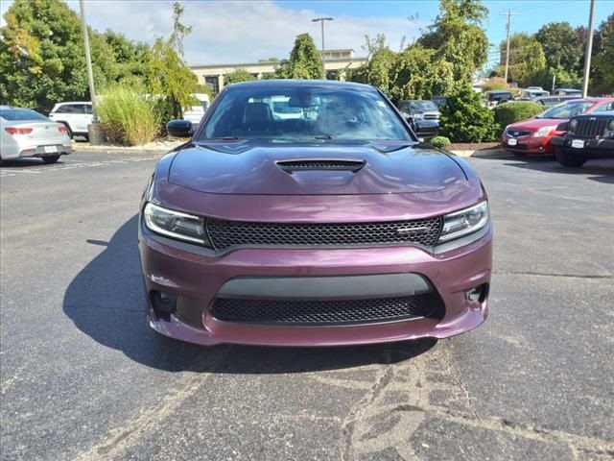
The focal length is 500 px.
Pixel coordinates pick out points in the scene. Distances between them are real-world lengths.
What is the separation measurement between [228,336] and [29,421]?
95 cm

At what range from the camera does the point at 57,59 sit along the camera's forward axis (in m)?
25.3

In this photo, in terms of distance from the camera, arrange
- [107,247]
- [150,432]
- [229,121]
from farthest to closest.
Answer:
[107,247] → [229,121] → [150,432]

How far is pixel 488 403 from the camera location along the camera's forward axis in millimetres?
2254

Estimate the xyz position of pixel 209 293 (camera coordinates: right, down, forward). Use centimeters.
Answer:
(-42, 27, 216)

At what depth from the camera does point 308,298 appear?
2117 mm

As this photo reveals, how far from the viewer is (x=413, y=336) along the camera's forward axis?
2.27 m

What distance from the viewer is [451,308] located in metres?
2.29

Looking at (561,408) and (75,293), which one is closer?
(561,408)

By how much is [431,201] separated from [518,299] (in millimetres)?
1673

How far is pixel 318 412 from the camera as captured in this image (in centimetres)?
221

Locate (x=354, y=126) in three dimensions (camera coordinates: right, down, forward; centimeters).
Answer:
(33, -73, 347)

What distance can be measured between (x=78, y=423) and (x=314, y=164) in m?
1.59

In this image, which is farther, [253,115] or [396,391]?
[253,115]

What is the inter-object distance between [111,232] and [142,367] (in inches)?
128

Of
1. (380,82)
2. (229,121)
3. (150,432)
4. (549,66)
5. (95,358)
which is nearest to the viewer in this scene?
(150,432)

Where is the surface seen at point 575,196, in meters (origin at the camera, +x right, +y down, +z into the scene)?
(4.03, -0.51, 7.45)

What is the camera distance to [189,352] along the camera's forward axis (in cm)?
275

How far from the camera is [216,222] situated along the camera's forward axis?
2.19 metres

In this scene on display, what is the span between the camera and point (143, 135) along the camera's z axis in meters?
17.5

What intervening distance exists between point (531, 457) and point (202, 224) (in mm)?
1623

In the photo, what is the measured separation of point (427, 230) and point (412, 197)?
168 mm

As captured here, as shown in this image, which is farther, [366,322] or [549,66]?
[549,66]
